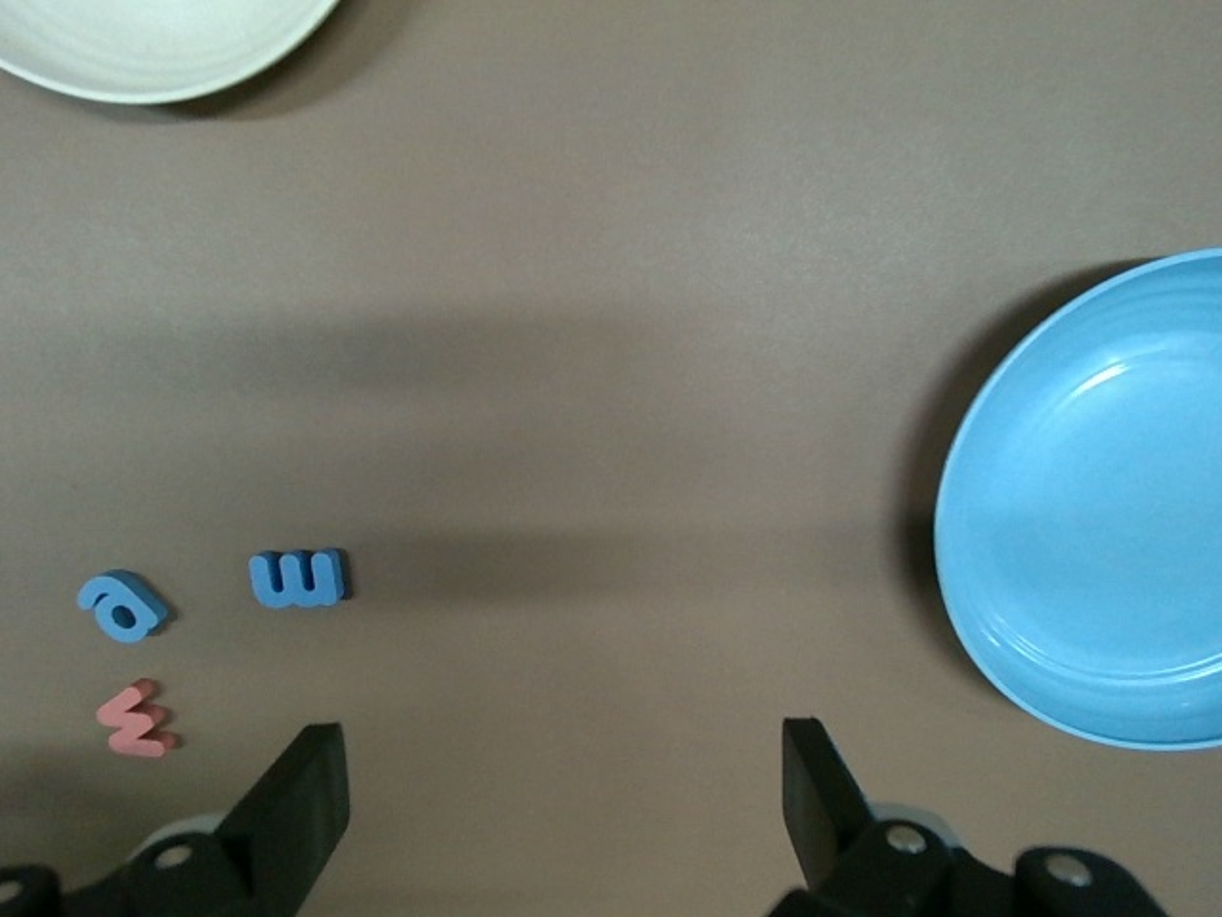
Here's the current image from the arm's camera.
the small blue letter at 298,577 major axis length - 0.04 m
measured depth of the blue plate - 0.29 m
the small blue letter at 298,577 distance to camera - 0.31 m
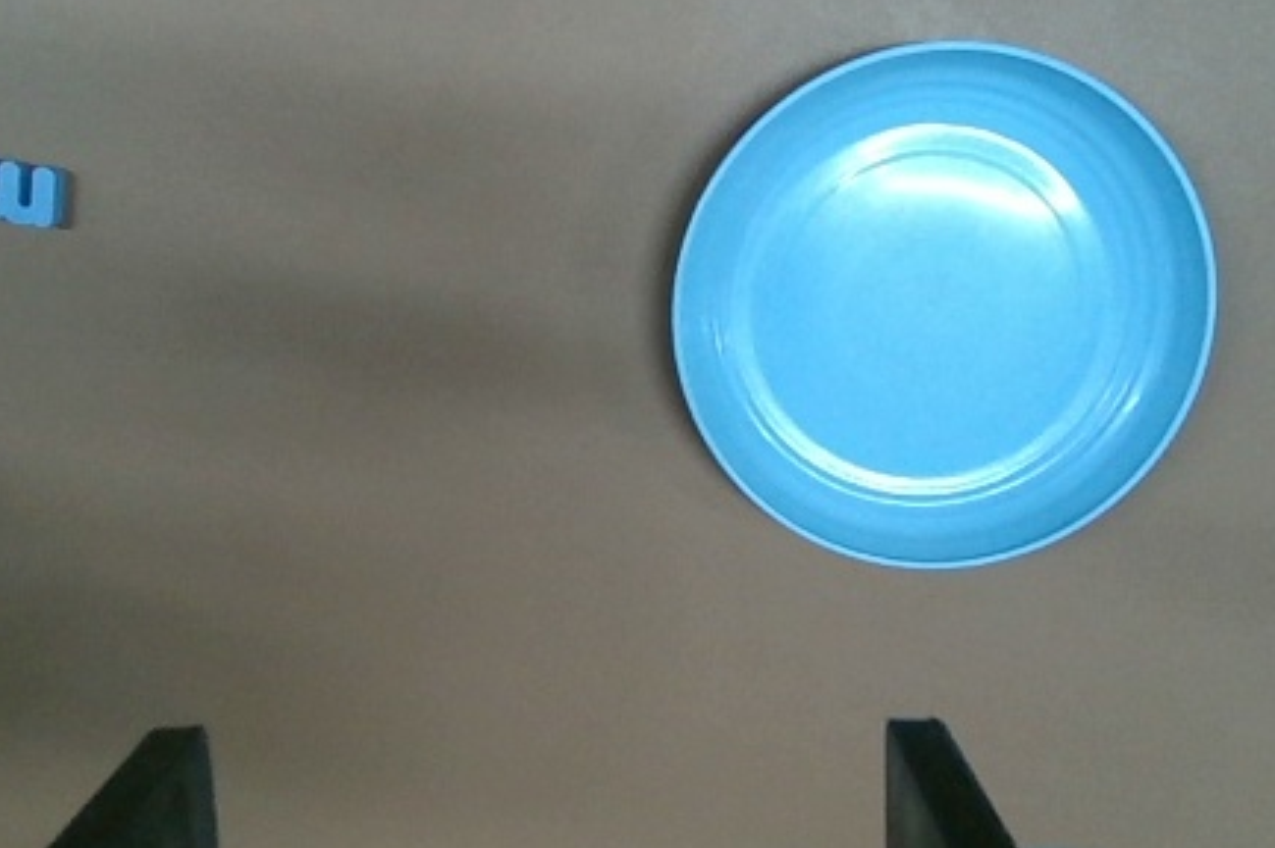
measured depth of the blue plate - 0.43 m
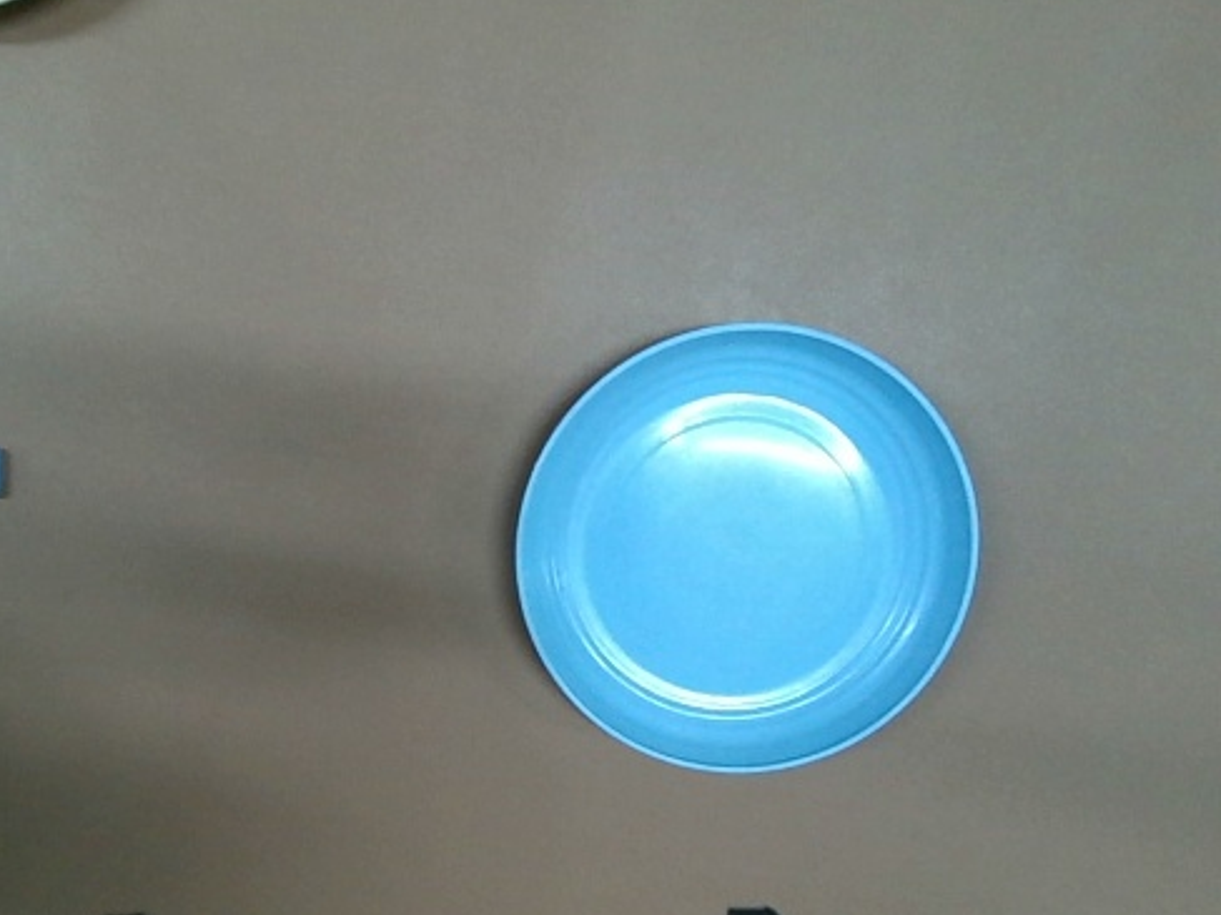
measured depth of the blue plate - 0.43 m
